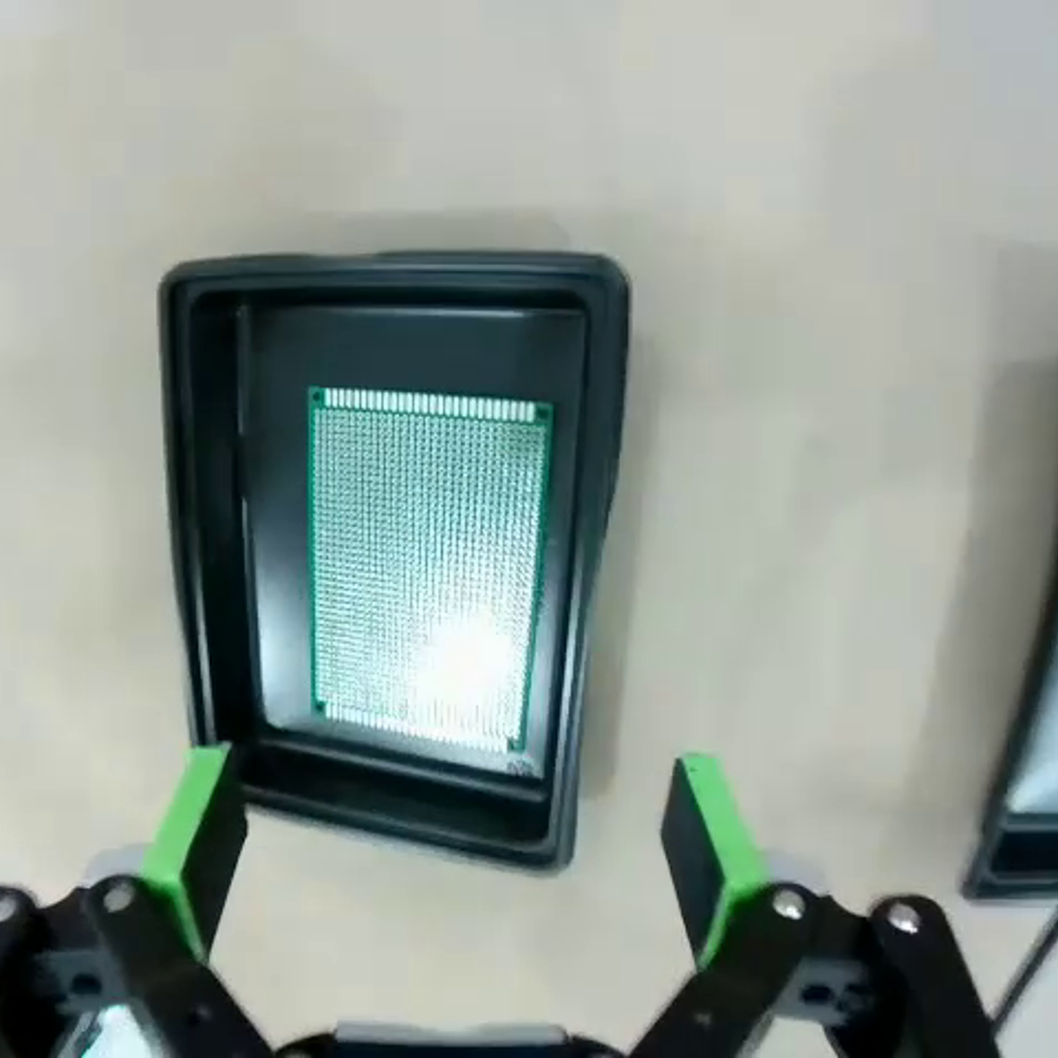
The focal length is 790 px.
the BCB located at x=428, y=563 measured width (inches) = 3.1
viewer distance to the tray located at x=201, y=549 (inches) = 9.8
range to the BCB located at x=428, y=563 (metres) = 0.256
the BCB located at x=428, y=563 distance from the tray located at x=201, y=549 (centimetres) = 7.4
